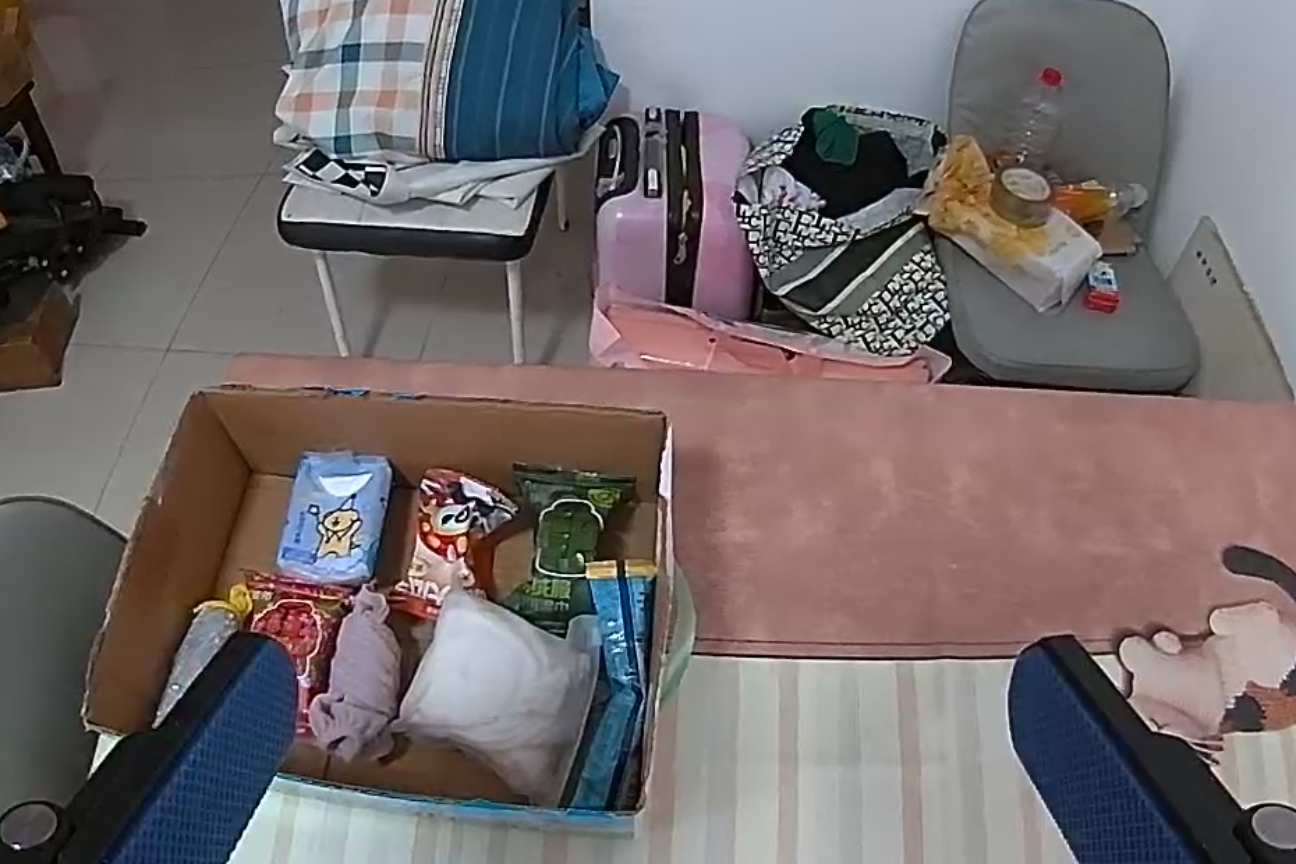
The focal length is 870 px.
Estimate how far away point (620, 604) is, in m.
0.480
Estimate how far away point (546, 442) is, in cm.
53.0
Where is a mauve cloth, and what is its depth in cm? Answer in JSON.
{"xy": [838, 520], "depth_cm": 57.0}
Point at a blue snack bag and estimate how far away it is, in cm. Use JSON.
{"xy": [335, 520], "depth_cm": 52.8}
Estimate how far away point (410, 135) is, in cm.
112.3
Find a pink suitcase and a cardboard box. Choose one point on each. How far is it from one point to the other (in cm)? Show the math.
Pink suitcase: at (668, 230), depth ~ 109.6 cm
Cardboard box: at (17, 350), depth ~ 141.7 cm
Gap across the image ~ 132.8 cm
Depth gap = 141.7 - 109.6 = 32.1 cm
Distance = sqrt(gap across the image**2 + depth gap**2) = sqrt(132.8**2 + 32.1**2) = 136.6 cm
